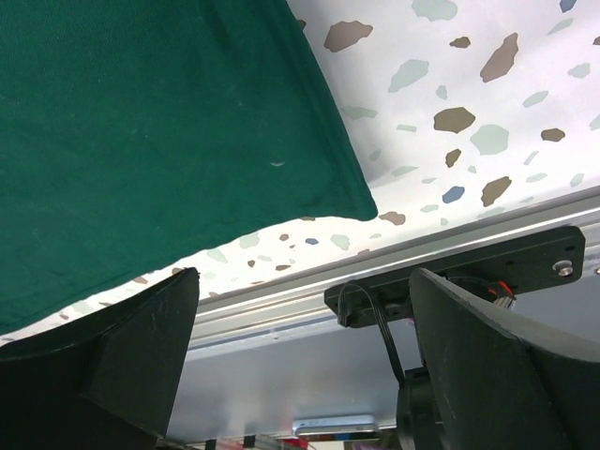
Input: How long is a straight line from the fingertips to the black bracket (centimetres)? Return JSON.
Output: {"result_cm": 21.4}
